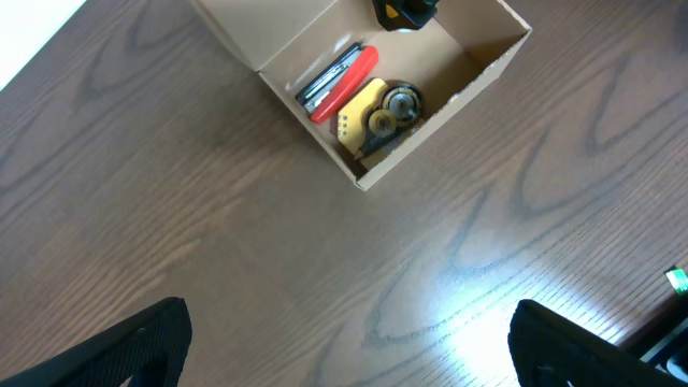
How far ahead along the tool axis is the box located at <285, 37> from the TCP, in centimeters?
26.7
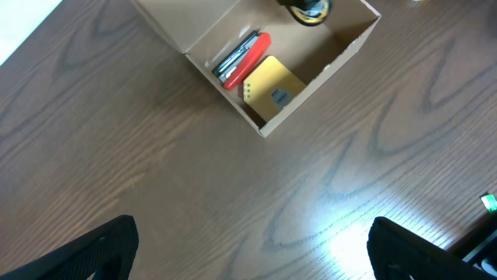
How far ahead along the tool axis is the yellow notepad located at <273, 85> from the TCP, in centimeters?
30.5
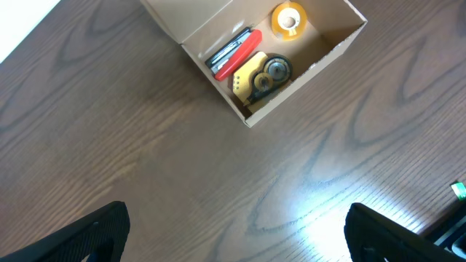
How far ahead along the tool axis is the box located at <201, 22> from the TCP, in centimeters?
26.8
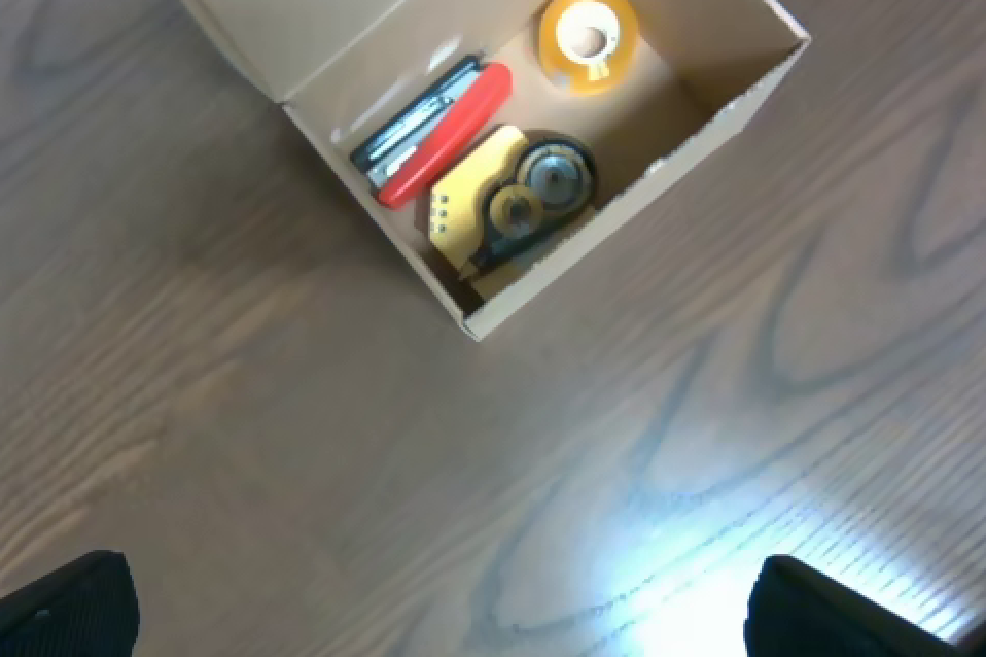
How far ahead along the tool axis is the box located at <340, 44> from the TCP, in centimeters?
26.7
